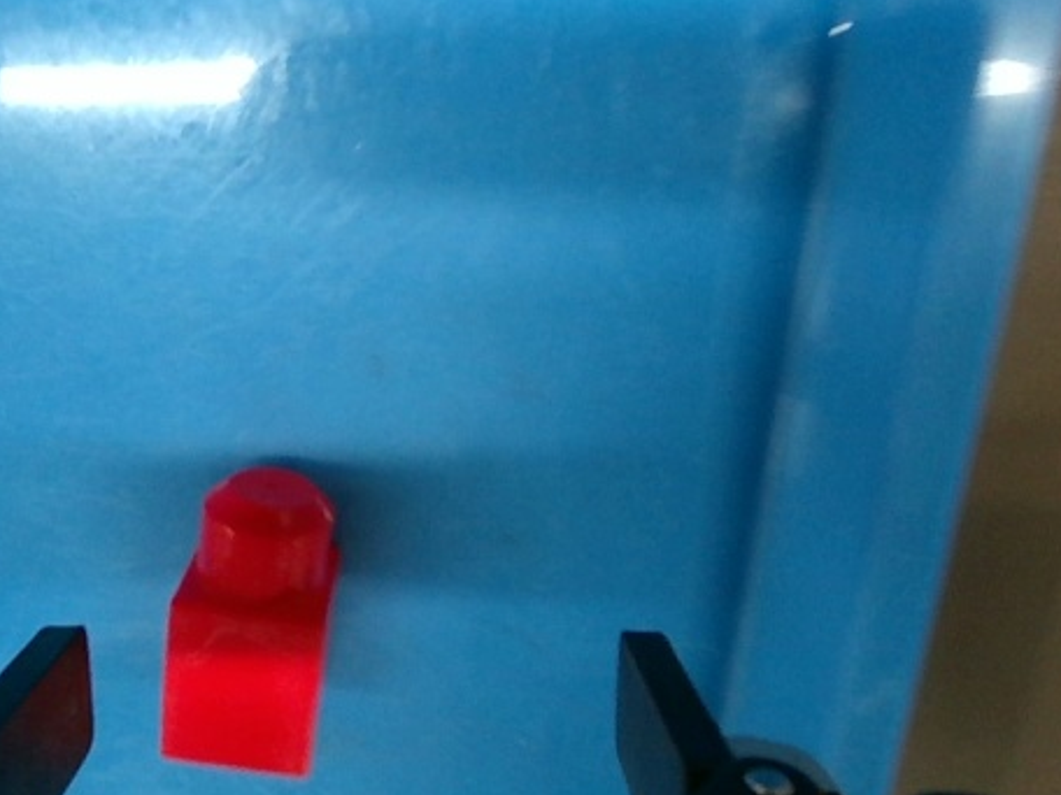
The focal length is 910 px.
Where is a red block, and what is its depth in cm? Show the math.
Pixel: (250, 607)
Endpoints: (230, 764), (270, 467)
Span in pixels = sqrt((270 - 230)**2 + (764 - 467)**2) = 300 px
Actual span ~ 6.0 cm
Depth = focal length * actual span / span in pixels = 910 * 6.0 / 300 = 18.2 cm
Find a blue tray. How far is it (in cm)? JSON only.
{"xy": [524, 159], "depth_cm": 18.1}
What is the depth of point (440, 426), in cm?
19.7
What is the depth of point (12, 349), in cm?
19.4
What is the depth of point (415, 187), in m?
0.183
